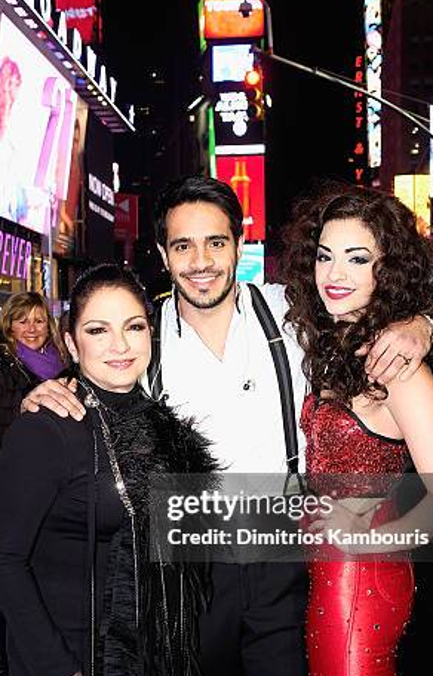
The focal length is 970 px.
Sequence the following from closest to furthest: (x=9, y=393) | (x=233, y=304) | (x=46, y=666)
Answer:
1. (x=46, y=666)
2. (x=233, y=304)
3. (x=9, y=393)

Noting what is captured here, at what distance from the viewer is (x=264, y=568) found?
3.20m

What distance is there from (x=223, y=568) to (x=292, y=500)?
1.09ft

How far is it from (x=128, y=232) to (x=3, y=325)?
71.2m

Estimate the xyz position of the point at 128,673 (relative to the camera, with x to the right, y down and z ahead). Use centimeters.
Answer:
(-25, 95, 274)

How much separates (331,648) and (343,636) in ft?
0.19

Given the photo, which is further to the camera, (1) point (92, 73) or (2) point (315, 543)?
(1) point (92, 73)

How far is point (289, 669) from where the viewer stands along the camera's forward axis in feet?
10.4

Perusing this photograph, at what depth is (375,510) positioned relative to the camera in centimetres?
294

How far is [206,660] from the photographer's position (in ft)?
10.2

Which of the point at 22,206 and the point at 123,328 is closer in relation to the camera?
the point at 123,328

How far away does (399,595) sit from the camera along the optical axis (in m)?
2.88

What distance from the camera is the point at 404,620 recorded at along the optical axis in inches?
114

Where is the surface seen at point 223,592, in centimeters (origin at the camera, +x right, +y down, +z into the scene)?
(2, 83, 317)

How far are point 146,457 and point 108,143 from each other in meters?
53.2

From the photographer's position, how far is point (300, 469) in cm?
337

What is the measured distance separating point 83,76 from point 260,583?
40694 millimetres

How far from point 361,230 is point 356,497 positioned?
870mm

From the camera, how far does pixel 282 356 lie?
11.5 ft

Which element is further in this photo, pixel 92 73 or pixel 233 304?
pixel 92 73

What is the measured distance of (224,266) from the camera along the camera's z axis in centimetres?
359

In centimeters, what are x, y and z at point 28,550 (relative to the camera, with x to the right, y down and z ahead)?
(-53, 60, 272)

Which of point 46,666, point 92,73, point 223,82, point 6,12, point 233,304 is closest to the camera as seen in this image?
point 46,666
